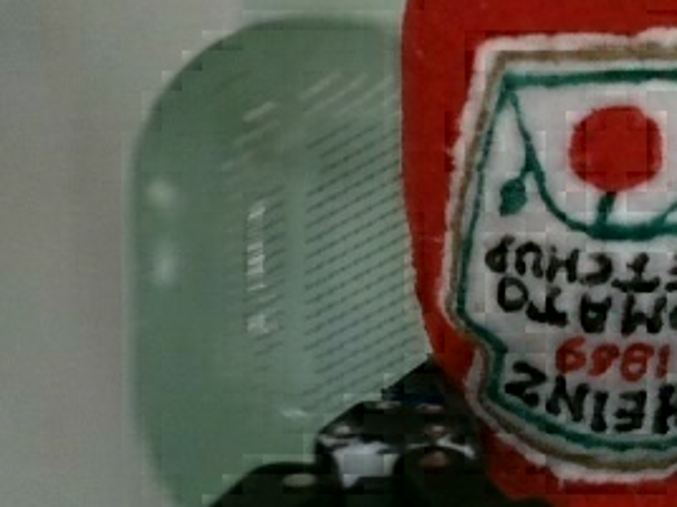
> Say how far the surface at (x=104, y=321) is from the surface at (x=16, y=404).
5.5 cm.
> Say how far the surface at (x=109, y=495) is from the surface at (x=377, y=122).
21.9 cm.
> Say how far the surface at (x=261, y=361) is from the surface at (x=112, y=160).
12.2 cm.
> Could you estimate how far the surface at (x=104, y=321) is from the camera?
38.9 cm.
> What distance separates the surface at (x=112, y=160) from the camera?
39.5 cm.
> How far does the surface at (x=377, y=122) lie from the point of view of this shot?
38.9 cm.
